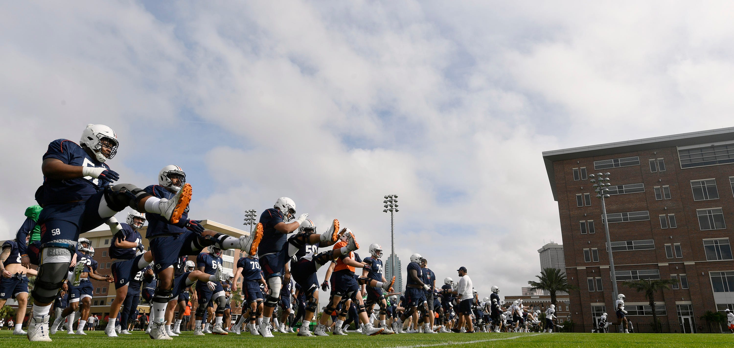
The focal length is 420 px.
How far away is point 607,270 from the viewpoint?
51.6 meters

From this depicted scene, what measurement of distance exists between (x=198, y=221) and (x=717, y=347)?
7.30 meters

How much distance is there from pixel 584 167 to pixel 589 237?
990 cm

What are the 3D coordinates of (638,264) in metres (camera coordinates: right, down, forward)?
(32.77, 10.88, 51.12)

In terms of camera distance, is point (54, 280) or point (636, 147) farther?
point (636, 147)

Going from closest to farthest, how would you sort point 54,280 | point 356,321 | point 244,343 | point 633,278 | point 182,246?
point 54,280 → point 244,343 → point 182,246 → point 356,321 → point 633,278

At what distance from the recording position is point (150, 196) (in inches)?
169

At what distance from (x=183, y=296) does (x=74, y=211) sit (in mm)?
6872

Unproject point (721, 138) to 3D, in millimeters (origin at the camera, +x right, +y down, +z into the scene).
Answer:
(44179, -4447, 52812)

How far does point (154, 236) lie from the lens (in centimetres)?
611

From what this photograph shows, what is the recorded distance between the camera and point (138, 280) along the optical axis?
372 inches

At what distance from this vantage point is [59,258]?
4.33 meters

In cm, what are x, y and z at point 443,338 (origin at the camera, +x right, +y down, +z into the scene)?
(130, 279, 719)

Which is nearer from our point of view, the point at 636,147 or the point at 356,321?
the point at 356,321

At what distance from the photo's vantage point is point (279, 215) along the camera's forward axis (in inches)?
304

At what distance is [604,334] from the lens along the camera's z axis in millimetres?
14477

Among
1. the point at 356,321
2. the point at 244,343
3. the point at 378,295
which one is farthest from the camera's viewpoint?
the point at 356,321

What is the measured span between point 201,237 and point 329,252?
12.6ft

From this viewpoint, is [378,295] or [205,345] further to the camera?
[378,295]

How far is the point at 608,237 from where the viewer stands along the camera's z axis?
37125 millimetres

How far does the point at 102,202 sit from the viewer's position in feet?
15.0

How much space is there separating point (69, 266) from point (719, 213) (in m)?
64.3

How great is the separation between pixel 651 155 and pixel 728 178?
8182 millimetres
